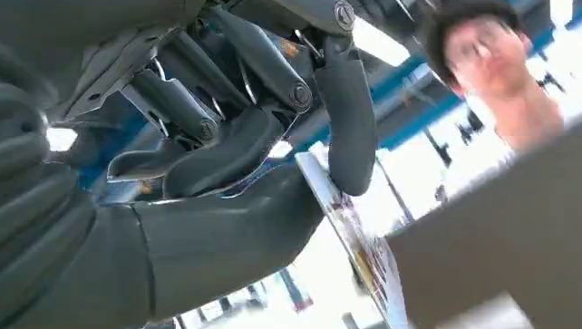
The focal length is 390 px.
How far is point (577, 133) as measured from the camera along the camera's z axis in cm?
21.7

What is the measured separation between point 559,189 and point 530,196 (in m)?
0.017

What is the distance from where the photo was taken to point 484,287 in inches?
10.50

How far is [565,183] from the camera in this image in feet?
0.748

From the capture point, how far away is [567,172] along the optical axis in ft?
0.740

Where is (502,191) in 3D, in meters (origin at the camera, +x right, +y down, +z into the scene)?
(0.141, 0.018, 0.245)

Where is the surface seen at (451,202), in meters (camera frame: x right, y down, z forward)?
(0.112, 0.027, 0.261)

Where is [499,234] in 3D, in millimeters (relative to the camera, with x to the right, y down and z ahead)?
(143, 48, 253)

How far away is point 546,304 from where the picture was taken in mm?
253

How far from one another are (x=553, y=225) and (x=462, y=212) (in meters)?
0.058

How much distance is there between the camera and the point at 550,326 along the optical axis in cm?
25.6

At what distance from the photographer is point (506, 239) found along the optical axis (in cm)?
25.2

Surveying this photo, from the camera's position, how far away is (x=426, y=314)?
0.289 meters

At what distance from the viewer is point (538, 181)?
23.4 centimetres

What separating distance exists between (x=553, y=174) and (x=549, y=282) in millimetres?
78
